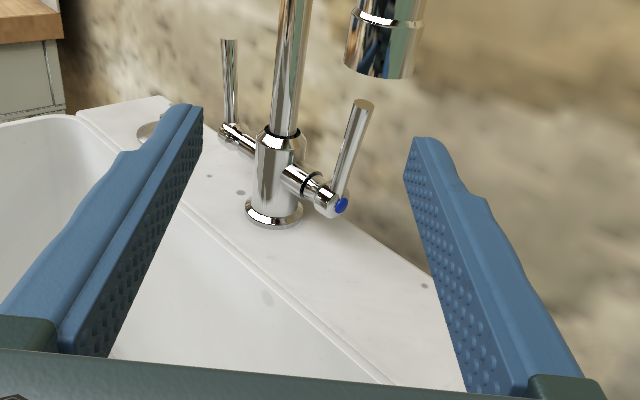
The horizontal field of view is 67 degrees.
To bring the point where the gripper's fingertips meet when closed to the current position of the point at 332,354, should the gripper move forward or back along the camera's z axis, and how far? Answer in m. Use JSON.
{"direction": "forward", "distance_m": 0.163}

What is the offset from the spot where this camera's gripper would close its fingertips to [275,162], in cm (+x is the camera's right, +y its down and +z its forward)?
(-3.1, -1.0, 21.9)

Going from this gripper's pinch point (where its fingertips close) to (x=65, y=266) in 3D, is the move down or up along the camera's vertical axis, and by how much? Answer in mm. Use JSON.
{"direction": "down", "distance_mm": 32}

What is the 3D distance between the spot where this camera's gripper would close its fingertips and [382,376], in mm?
199

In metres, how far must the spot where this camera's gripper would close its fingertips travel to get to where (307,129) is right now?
0.356

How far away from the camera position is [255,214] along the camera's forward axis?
1.375 feet

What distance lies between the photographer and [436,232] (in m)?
0.129

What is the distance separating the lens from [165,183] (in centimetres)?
12.0

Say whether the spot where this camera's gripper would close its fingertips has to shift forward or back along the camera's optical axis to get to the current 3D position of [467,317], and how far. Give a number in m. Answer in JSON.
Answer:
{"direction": "back", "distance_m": 0.066}

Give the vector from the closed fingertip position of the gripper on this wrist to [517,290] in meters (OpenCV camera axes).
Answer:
(0.046, 0.039, -0.066)

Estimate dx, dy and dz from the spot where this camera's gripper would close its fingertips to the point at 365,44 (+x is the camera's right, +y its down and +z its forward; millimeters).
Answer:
(20, -32, -7)

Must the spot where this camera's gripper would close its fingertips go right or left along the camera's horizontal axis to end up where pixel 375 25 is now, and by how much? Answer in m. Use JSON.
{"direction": "right", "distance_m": 0.022}

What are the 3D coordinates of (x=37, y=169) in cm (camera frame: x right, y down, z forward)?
(-31.7, -3.4, 54.0)

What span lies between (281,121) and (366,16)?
22.5 cm

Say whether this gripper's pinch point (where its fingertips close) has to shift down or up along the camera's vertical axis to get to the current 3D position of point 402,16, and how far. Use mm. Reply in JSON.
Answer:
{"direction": "up", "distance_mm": 39}

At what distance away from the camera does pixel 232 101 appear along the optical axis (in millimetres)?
424

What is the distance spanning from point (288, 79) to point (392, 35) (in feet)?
0.692

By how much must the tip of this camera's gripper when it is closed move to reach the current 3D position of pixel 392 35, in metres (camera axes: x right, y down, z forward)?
(0.028, -0.033, -0.011)

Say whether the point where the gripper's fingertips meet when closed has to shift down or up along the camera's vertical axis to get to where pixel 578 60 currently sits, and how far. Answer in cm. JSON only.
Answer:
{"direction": "up", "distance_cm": 6.9}
